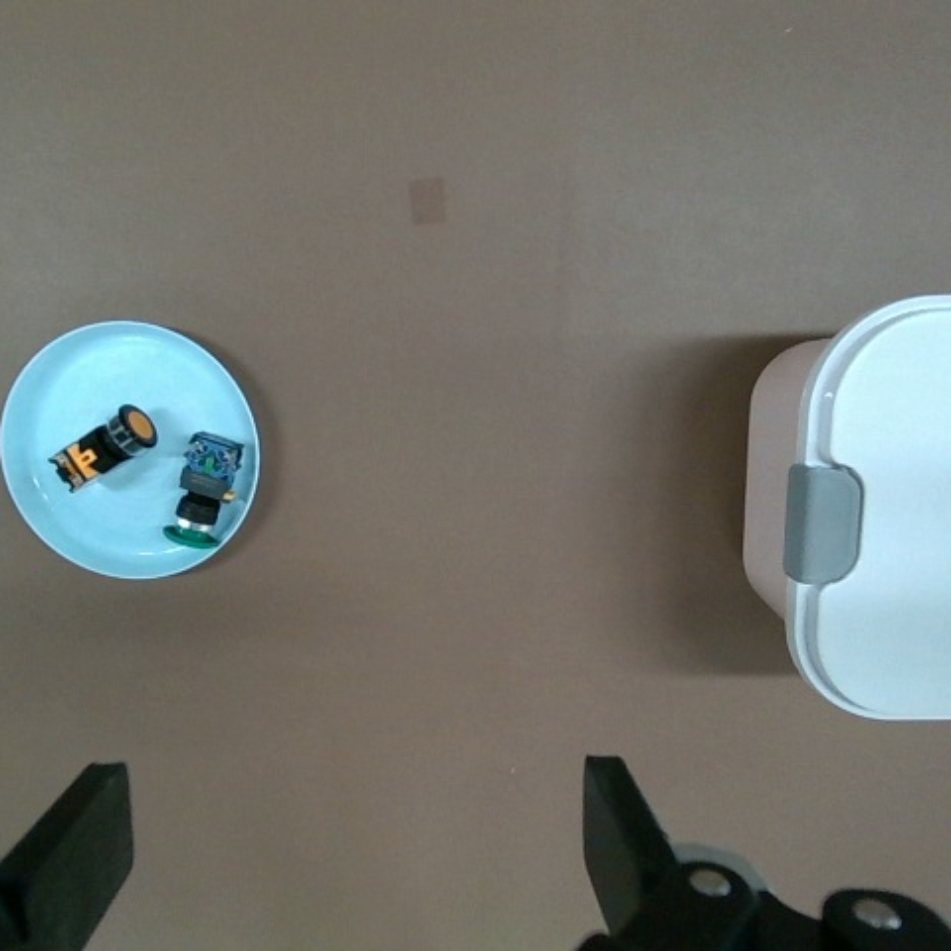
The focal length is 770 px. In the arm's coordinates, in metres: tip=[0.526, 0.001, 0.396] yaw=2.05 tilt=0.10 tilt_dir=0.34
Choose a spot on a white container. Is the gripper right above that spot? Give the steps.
White container: pixel (890, 533)
Going straight down, the gripper lands at: (404, 464)
Offset right in the picture ≈ 0.267 m
Offset up in the picture ≈ -0.017 m
Picture right, in the arm's axes = (cos(yaw), sin(yaw)) = (cos(2.05), sin(2.05)) = (-0.461, 0.887)
Picture up, in the arm's axes = (-sin(yaw), cos(yaw)) = (-0.887, -0.461)
Move = offset right × picture right + offset up × picture up = 0.267 × (-0.461, 0.887) + (-0.017) × (-0.887, -0.461) = (-0.108, 0.245) m
Target = tip + move = (0.526, 0.001) + (-0.108, 0.245) = (0.418, 0.246) m
Distance to move = √((-0.108)² + 0.245²) = 0.268 m
Lined up (within 0.02 m)? 0.268 ≥ 0.02, so no
